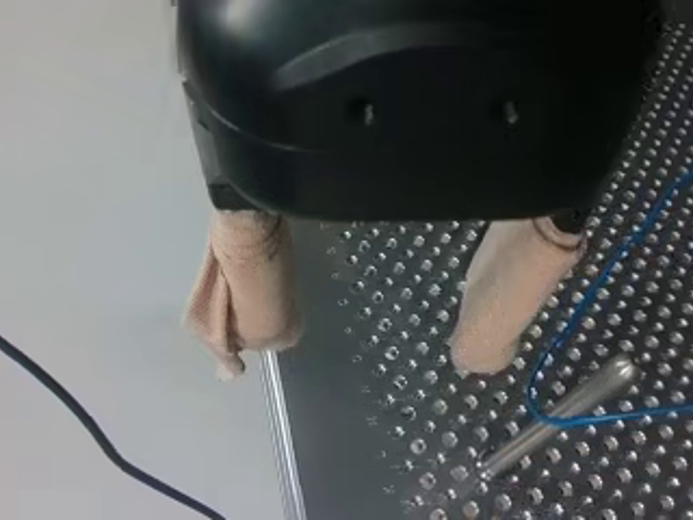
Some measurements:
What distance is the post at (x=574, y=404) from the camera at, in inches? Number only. 11.1
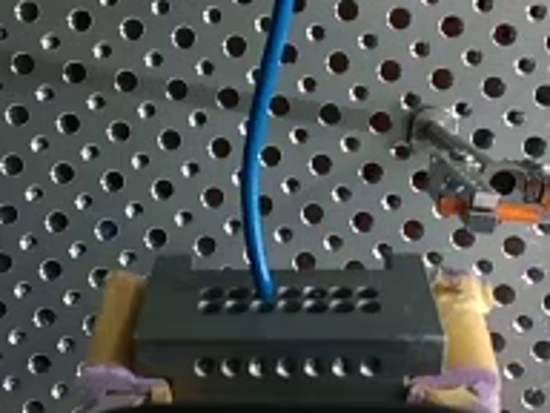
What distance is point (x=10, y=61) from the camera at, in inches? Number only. 13.1
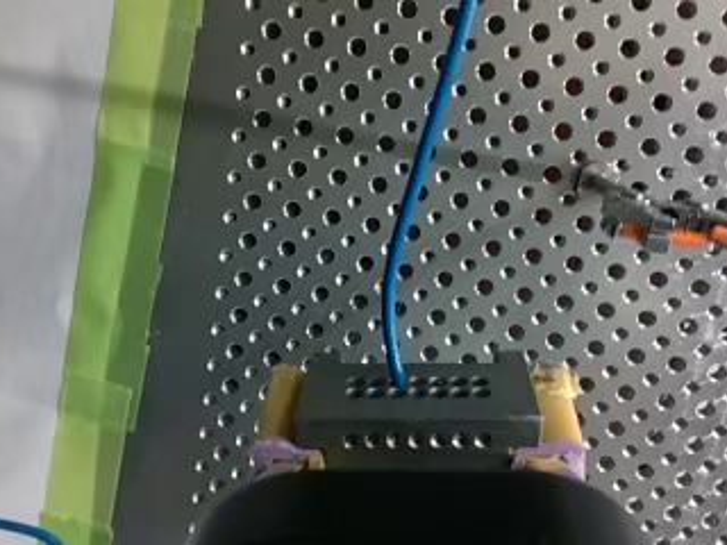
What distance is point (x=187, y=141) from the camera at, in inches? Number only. 13.4
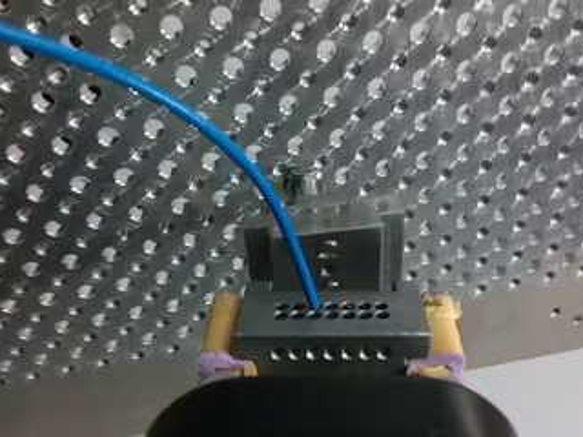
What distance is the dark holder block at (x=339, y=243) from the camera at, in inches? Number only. 5.4
